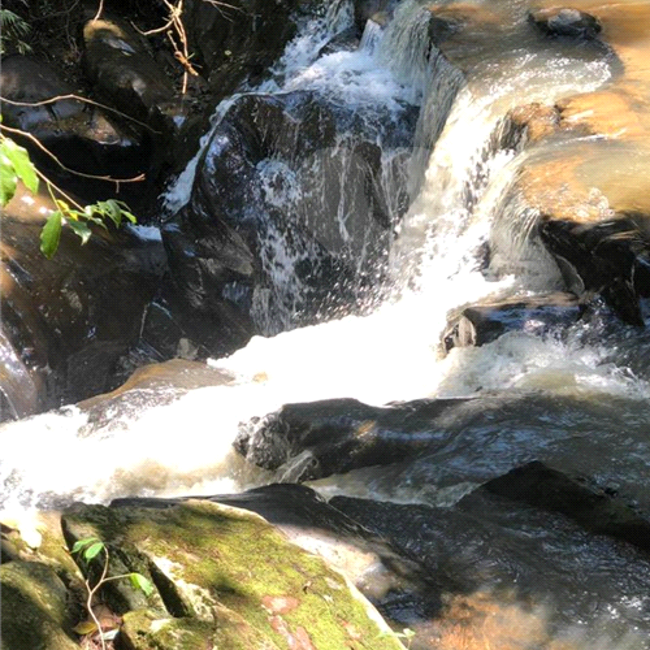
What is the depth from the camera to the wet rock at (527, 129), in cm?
596.5
